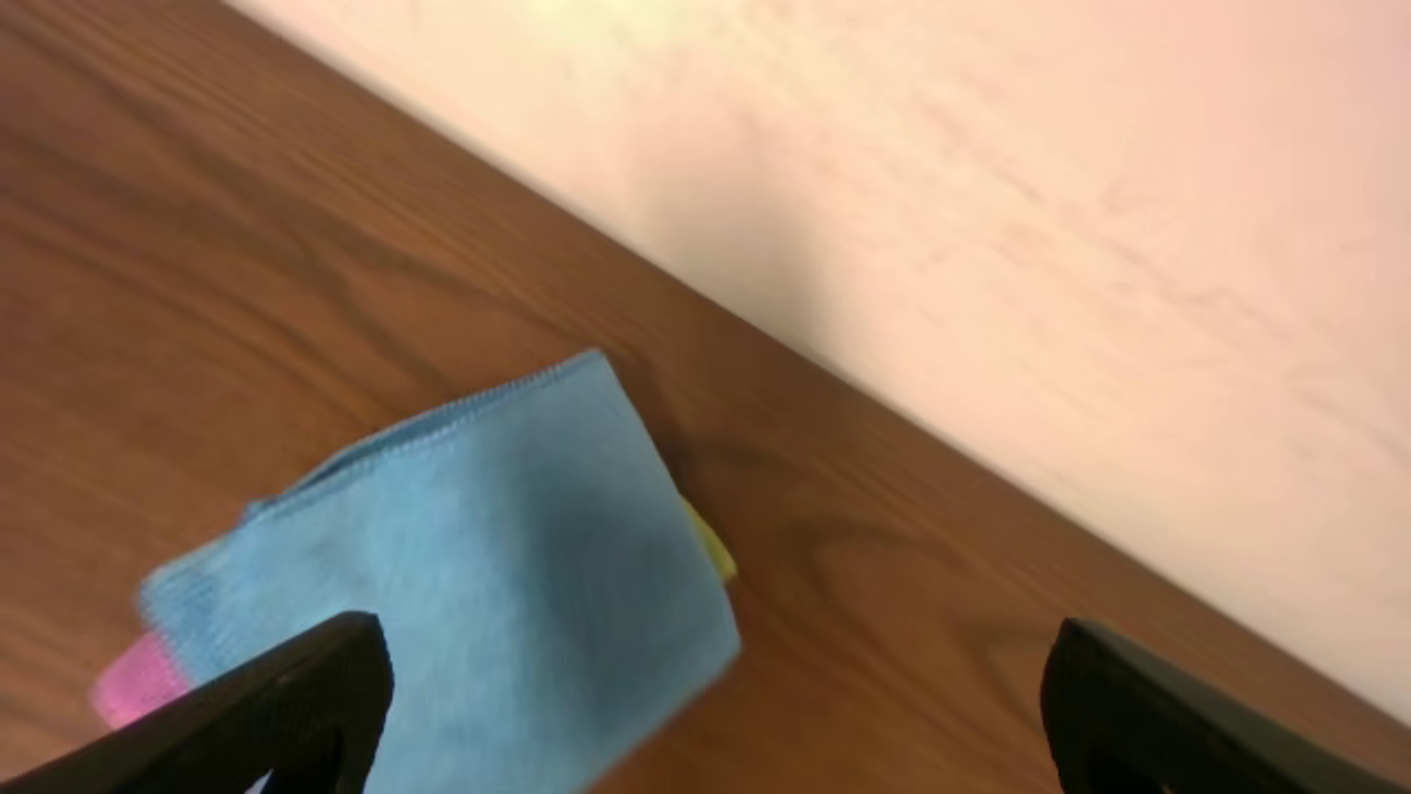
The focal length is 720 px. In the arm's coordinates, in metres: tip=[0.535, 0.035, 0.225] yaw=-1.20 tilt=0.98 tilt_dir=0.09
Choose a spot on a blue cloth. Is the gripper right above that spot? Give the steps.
Blue cloth: pixel (492, 526)
Where the gripper would land: (517, 710)
Gap right in the picture ≈ -0.016 m
Gap up in the picture ≈ 0.055 m
Picture right, in the arm's axes = (cos(yaw), sin(yaw)) = (cos(-1.20), sin(-1.20)) = (0.362, -0.932)
Picture up, in the arm's axes = (-sin(yaw), cos(yaw)) = (0.932, 0.362)
Move = gap right × picture right + gap up × picture up = -0.016 × (0.362, -0.932) + 0.055 × (0.932, 0.362) = (0.045, 0.035) m
Goal = tip + move = (0.535, 0.035) + (0.045, 0.035) = (0.580, 0.070) m
Length of the move = √(0.045² + 0.035²) = 0.057 m
Lined up (within 0.02 m)? 0.057 ≥ 0.02, so no
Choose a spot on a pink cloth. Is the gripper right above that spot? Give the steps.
Pink cloth: pixel (139, 684)
Where the gripper would land: (517, 710)
Gap right in the picture ≈ -0.106 m
Gap up in the picture ≈ 0.005 m
Picture right, in the arm's axes = (cos(yaw), sin(yaw)) = (cos(-1.20), sin(-1.20)) = (0.362, -0.932)
Picture up, in the arm's axes = (-sin(yaw), cos(yaw)) = (0.932, 0.362)
Move = gap right × picture right + gap up × picture up = -0.106 × (0.362, -0.932) + 0.005 × (0.932, 0.362) = (-0.034, 0.101) m
Goal = tip + move = (0.535, 0.035) + (-0.034, 0.101) = (0.501, 0.136) m
Length of the move = √((-0.034)² + 0.101²) = 0.107 m
Lined up (within 0.02 m)? 0.107 ≥ 0.02, so no
